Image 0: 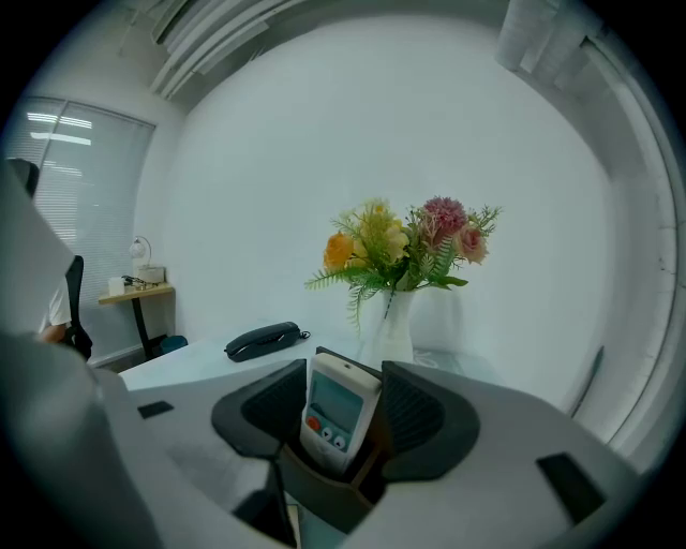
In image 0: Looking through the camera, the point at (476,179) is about 33 centimeters away.
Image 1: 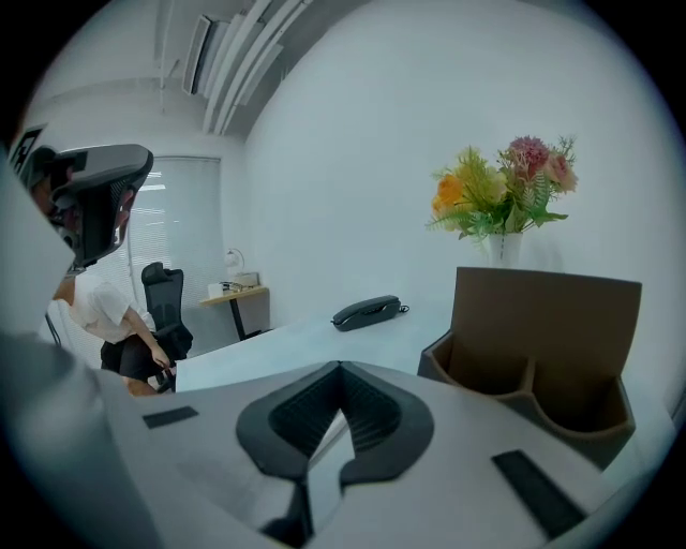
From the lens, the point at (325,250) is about 76 centimeters away.
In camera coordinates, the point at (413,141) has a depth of 39 centimeters.
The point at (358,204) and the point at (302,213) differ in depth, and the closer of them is the point at (358,204).
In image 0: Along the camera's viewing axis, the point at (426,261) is 20 centimeters out.
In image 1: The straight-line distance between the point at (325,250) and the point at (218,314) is 156 centimeters.
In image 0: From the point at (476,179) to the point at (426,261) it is 38 centimeters.
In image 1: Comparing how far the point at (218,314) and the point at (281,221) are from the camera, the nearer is the point at (281,221).
